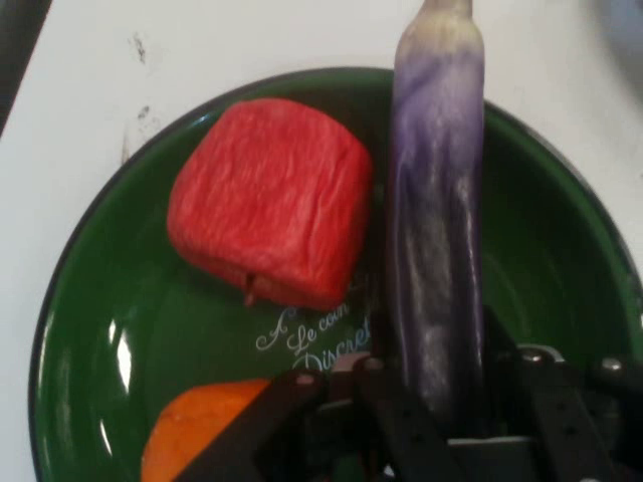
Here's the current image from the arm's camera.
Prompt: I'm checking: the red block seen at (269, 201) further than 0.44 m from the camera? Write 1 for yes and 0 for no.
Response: 0

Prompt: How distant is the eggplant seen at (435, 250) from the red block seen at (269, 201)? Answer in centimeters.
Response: It's about 6.2 cm.

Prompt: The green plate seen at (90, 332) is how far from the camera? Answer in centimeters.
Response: About 25.5 cm.

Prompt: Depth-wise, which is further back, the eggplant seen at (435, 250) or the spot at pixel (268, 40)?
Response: The spot at pixel (268, 40) is further.

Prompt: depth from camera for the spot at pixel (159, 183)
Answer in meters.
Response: About 0.252 m.

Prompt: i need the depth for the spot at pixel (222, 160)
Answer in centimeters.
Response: 20.3 cm from the camera.

